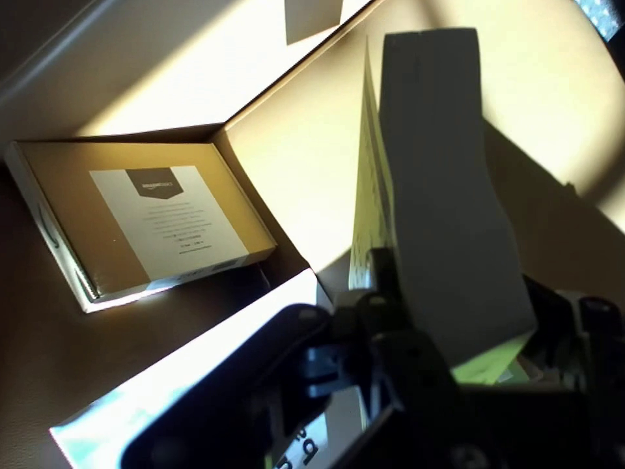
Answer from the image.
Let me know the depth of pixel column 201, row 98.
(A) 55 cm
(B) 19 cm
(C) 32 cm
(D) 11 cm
A
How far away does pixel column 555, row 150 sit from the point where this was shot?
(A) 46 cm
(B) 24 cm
A
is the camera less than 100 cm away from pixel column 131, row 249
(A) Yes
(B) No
A
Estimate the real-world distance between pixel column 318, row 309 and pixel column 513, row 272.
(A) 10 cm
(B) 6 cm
B
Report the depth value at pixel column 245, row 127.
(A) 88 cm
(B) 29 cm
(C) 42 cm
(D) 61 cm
D
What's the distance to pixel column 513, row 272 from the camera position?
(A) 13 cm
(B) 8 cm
A
